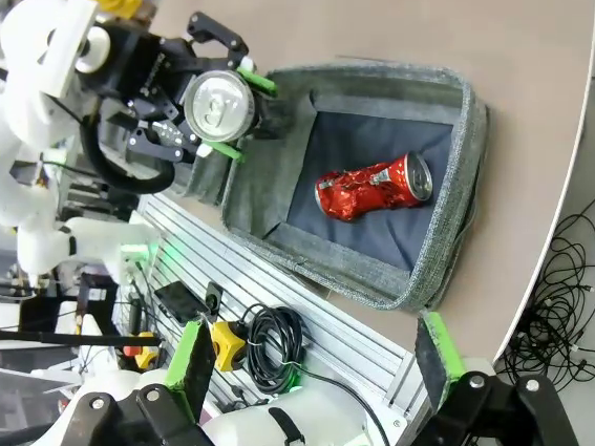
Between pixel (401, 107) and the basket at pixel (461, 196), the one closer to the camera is the basket at pixel (461, 196).
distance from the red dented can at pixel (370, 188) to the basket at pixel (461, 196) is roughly 10.5 centimetres
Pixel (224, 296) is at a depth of 83.2 centimetres.
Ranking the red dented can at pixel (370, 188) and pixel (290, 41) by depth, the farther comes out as pixel (290, 41).
